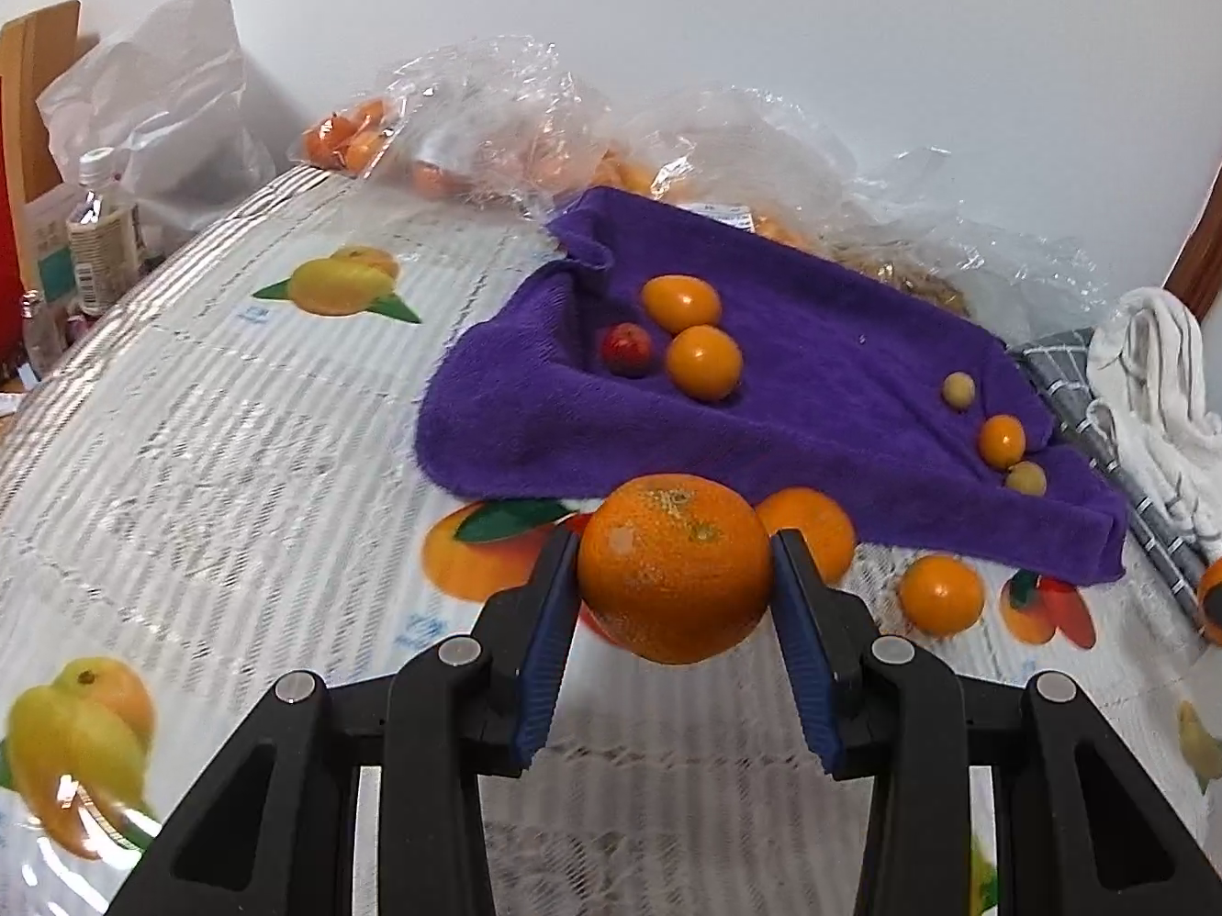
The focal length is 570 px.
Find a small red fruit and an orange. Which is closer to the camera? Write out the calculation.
Small red fruit: at (624, 345), depth ≈ 24.5 cm
Orange: at (675, 552), depth ≈ 10.3 cm
Depths: 10.3 < 24.5
Closer: orange
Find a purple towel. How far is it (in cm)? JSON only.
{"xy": [838, 407], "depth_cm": 29.4}
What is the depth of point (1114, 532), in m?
0.257
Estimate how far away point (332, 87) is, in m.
0.397
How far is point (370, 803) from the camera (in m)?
0.094
